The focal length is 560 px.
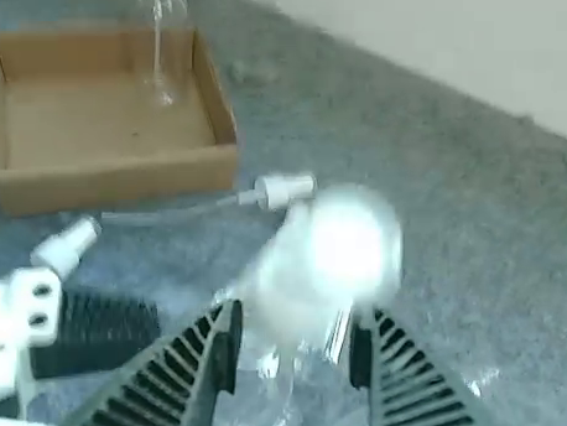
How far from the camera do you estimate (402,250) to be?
39.0 cm

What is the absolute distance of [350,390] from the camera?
1.061ft

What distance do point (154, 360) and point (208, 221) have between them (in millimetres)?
282

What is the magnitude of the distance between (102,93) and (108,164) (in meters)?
0.119

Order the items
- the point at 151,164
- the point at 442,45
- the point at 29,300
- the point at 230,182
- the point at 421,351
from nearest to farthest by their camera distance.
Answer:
1. the point at 421,351
2. the point at 29,300
3. the point at 151,164
4. the point at 230,182
5. the point at 442,45

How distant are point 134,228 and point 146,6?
5.95 inches

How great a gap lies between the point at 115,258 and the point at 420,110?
11.21 inches

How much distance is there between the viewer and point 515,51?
1.520ft

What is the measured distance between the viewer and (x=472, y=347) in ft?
1.154

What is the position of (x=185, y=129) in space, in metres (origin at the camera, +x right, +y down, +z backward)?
(-0.076, -0.064, -0.429)

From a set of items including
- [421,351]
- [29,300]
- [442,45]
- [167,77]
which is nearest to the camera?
[421,351]

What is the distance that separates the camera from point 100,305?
0.602 feet

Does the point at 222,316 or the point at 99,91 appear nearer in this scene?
the point at 222,316

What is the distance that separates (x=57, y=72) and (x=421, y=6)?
1.006ft

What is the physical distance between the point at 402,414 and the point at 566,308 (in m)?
0.338

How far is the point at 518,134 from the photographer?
1.584 feet

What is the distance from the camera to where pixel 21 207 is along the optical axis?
1.164ft

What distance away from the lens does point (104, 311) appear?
0.601 ft

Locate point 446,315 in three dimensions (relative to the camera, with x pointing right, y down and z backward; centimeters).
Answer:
(10.6, 6.7, -36.3)

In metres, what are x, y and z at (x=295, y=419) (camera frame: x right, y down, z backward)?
(0.007, 0.114, -0.310)

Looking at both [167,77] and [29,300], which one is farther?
[167,77]

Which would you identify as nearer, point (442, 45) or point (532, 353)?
point (532, 353)

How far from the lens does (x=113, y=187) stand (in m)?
0.362
